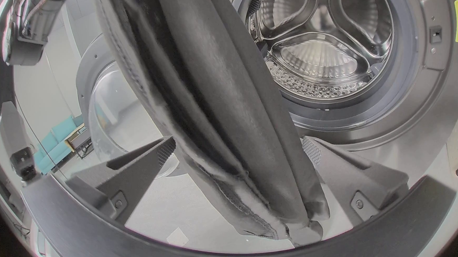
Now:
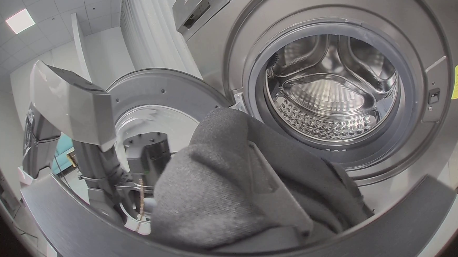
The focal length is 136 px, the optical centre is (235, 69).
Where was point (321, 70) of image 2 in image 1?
[311, 29]
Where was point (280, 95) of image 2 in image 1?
[269, 59]
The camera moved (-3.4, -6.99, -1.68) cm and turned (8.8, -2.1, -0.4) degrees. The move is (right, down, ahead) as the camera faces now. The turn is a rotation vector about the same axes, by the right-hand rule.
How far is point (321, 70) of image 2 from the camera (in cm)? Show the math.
Same point in image 1: (311, 29)
Lens distortion: too large to triangulate
Depth by eye ≈ 43.8 cm
